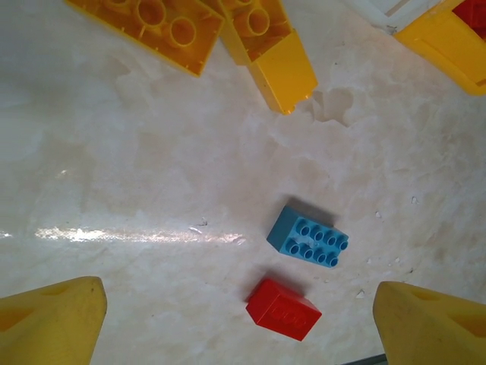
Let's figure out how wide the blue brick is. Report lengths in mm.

Approximately 31 millimetres

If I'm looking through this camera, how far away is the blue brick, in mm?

Approximately 225 millimetres

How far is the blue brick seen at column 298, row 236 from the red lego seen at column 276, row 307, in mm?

Approximately 64 millimetres

